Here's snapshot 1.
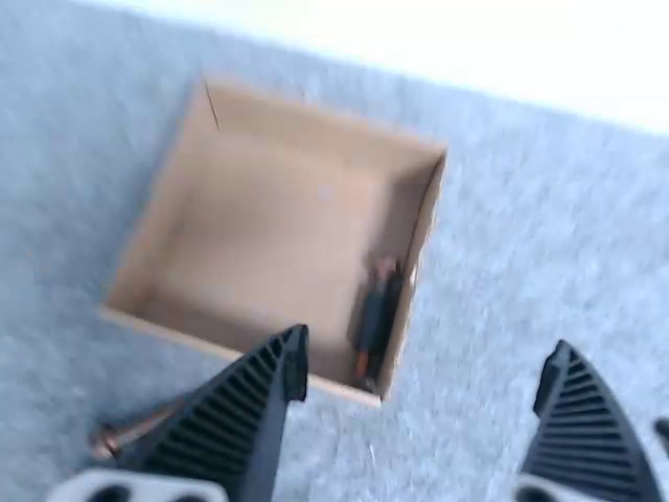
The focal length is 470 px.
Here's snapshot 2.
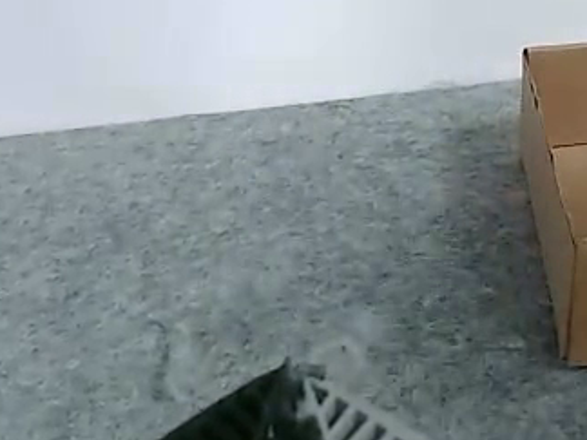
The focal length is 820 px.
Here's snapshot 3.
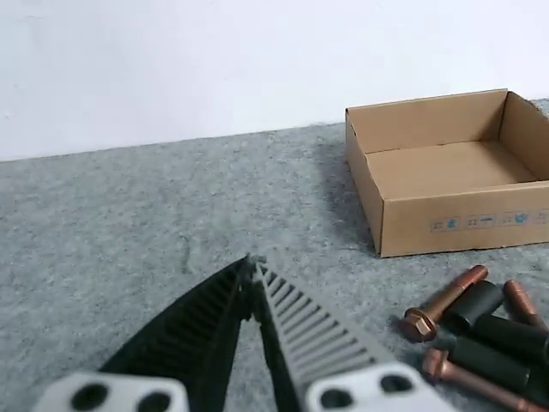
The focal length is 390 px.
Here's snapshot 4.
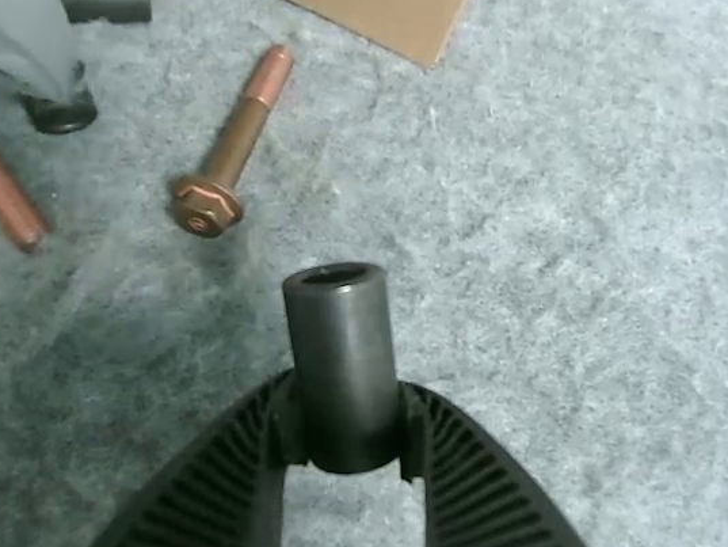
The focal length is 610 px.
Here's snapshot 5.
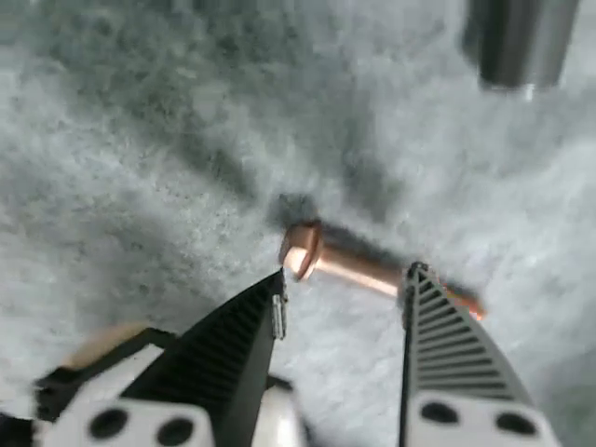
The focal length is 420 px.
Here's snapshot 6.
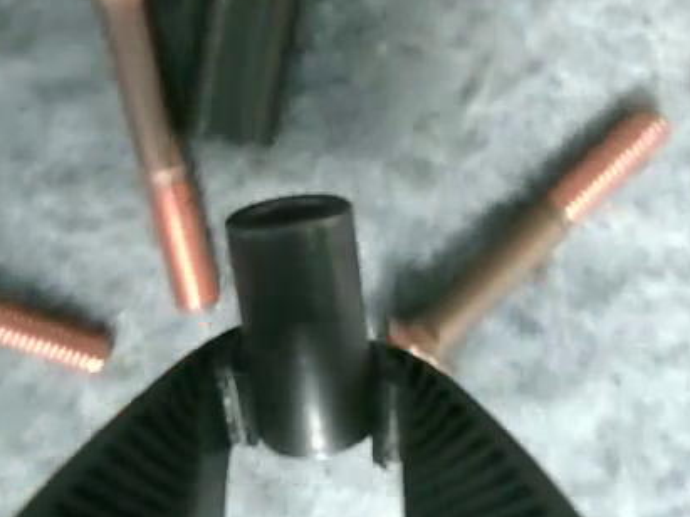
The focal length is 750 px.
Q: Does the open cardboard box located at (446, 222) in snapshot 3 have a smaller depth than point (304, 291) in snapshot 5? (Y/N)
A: N.
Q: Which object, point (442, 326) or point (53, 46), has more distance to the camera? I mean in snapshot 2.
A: Point (53, 46).
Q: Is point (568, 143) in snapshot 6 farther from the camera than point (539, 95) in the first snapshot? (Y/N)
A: N.
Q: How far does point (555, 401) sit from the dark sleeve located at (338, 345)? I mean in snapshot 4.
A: 10 centimeters.
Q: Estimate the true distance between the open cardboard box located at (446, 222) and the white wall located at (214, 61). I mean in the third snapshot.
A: 30 centimeters.
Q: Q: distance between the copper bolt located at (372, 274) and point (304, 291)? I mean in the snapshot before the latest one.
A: 3 centimeters.
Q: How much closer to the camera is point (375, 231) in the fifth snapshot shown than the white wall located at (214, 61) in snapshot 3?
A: 28 centimeters.
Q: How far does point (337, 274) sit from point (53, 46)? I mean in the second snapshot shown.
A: 23 centimeters.
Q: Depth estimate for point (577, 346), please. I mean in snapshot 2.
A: 26 centimeters.
